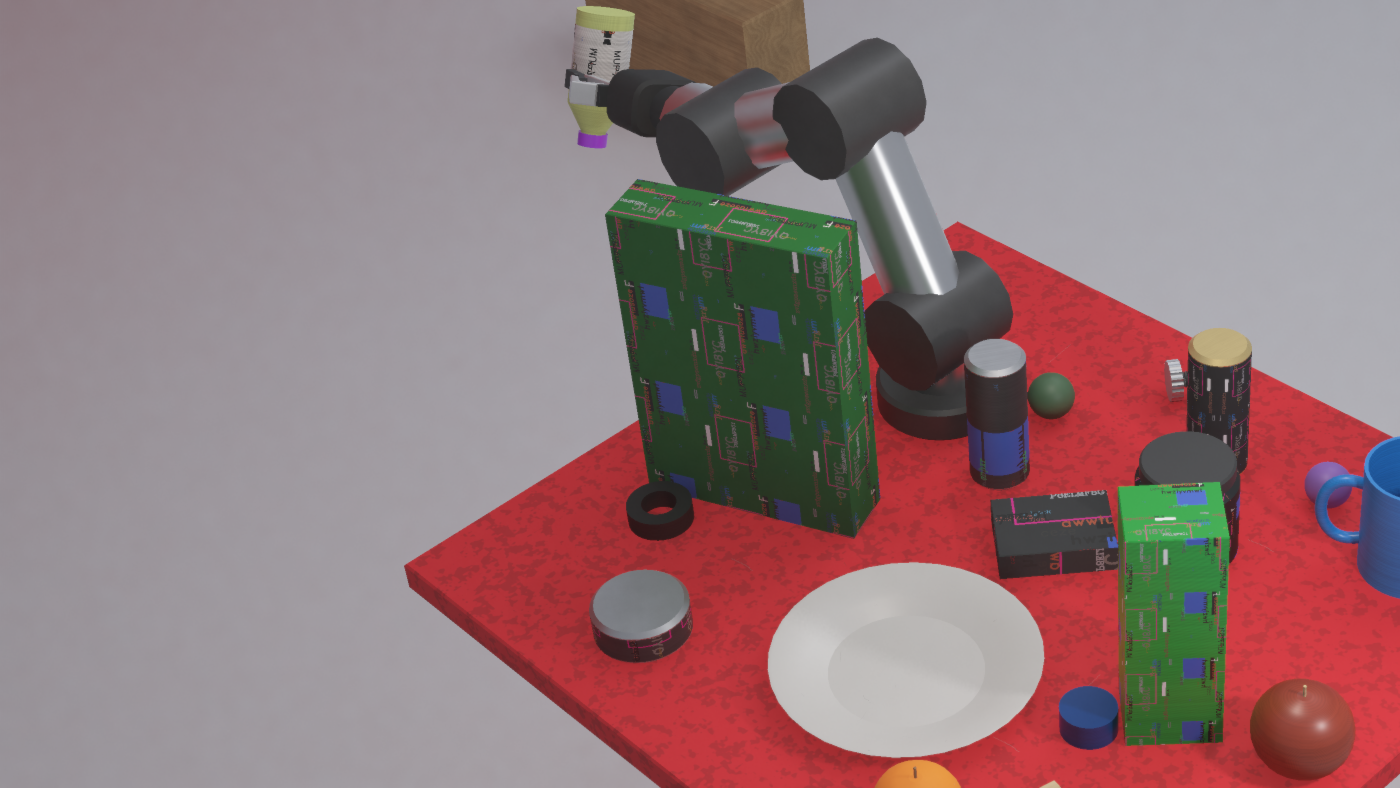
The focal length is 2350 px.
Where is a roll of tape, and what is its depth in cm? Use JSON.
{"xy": [664, 521], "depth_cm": 206.5}
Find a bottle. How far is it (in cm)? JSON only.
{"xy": [599, 60], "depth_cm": 232.8}
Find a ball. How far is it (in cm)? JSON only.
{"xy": [1051, 395], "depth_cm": 211.7}
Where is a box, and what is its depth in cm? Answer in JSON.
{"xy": [748, 353], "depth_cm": 197.0}
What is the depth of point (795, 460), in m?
2.021
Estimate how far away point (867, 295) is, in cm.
233.1
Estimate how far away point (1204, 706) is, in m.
1.789
